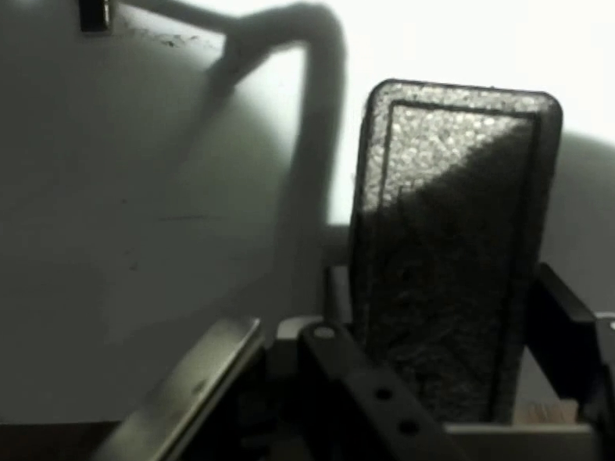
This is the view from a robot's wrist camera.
How far into the scene is point [427, 337], counting from the camera? (in inches) Reply in plain English.
=> The camera is 6.1 in from point [427, 337].
Along the viewing direction, how far away is point [227, 155]? (in inches) Reply in plain English.
=> About 7.5 in.
So how far away from us is point [378, 433] in this picture? (in inches) Reply in plain English.
=> It's roughly 3.3 in from the lens.
How far from point [227, 155] is point [335, 173]? (in inches) Reply in plain English.
=> About 1.4 in, straight-line.
Verify: point [316, 31] has smaller depth from the camera than point [504, 353]. Answer yes or no.
=> No
